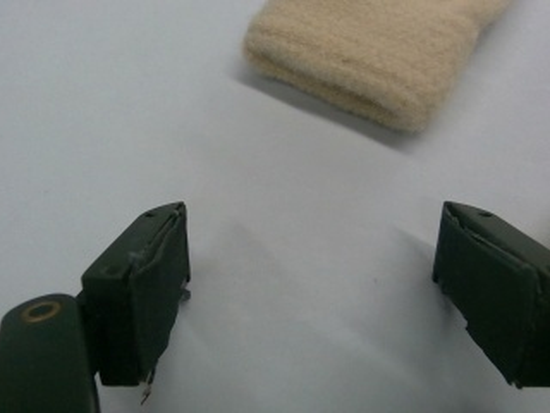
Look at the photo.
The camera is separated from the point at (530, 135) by 12.8cm.
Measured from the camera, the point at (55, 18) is 16.8cm away.
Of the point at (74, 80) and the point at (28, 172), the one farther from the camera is the point at (74, 80).
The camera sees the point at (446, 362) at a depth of 9.3cm.
